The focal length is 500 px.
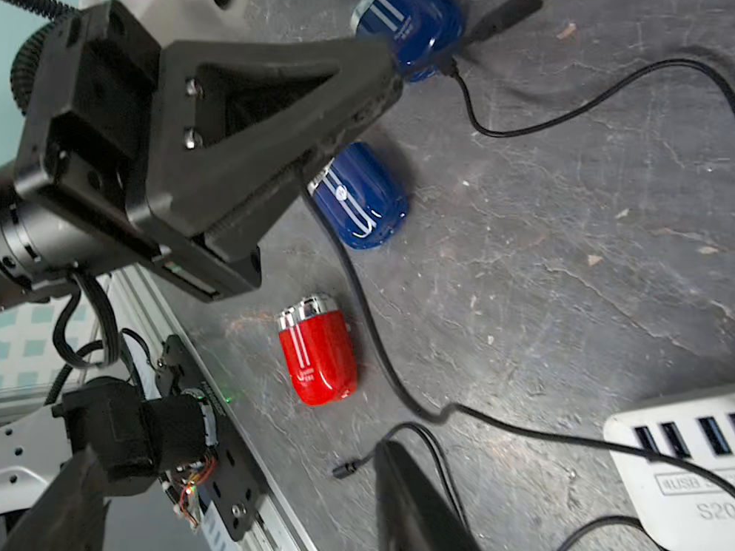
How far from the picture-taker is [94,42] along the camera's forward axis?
0.442 feet

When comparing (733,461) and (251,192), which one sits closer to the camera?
(251,192)

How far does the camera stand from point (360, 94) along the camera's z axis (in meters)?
0.149

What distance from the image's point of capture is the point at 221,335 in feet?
1.626

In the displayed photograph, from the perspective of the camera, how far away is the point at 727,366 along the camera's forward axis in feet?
0.848

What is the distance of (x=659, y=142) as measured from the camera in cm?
26.8

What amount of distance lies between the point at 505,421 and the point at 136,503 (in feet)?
1.694

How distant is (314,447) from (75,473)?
0.346 meters

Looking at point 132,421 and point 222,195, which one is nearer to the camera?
point 222,195

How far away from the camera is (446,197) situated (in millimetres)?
336

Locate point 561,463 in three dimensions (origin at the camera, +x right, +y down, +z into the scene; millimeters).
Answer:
(91, 86, 301)

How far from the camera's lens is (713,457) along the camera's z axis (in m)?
0.236

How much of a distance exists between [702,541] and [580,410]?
65 millimetres

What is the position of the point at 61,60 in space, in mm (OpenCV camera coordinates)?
(-94, -63, 131)

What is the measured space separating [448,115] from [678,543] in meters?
0.220

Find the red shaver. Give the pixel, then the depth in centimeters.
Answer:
(317, 353), 36.5 centimeters

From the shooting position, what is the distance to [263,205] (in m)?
0.165

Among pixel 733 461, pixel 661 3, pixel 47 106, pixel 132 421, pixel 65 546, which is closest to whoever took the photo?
pixel 65 546
